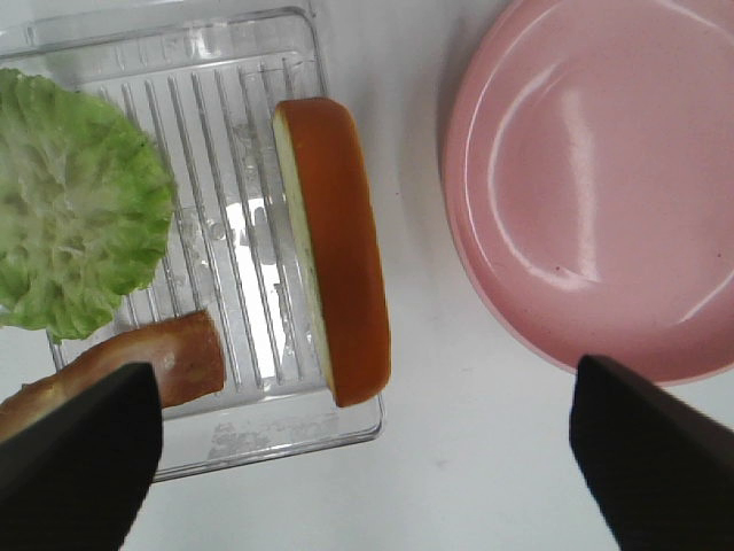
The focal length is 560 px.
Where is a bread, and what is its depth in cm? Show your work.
Pixel: (337, 293)
Edge pixels: (309, 99), (369, 398)
Size in the image = √((369 - 309)² + (398 - 99)²) = 305 px
Physical size ≈ 9.2 cm
Depth = focal length × physical size / size in the image = 560 × 9.2 / 305 = 16.9 cm
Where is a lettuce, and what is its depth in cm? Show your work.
Pixel: (73, 217)
Edge pixels: (87, 94), (87, 336)
Size in the image = 336 - 94 = 242 px
Physical size ≈ 11.2 cm
Depth = focal length × physical size / size in the image = 560 × 11.2 / 242 = 25.9 cm
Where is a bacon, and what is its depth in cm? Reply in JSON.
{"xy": [189, 355], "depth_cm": 28.6}
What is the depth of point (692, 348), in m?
0.294
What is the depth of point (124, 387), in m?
0.103
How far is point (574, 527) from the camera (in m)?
0.323
